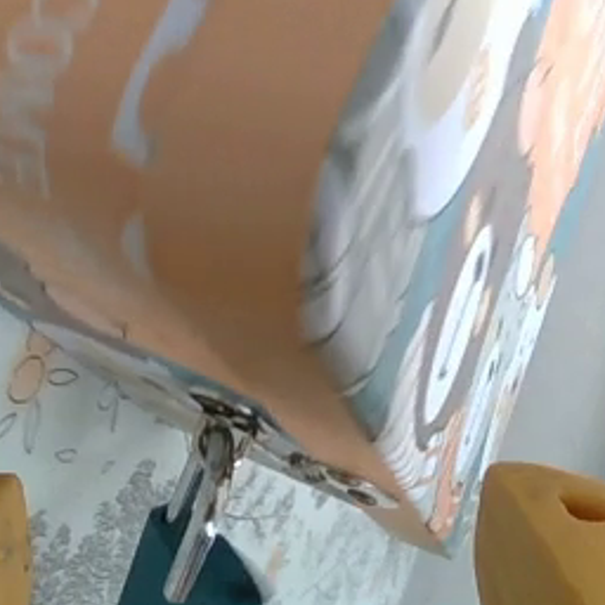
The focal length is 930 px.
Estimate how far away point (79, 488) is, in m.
0.195
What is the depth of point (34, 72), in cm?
7.4
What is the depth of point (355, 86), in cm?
6.4
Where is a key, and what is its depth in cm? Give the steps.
Pixel: (192, 599)
Edges: (137, 546), (262, 589)
Size in the image = sqrt((262 - 137)^2 + (589 - 546)^2) = 132 px
Actual size ≈ 2.3 cm
Depth = focal length * actual size / size in the image = 930 * 2.3 / 132 = 16.2 cm
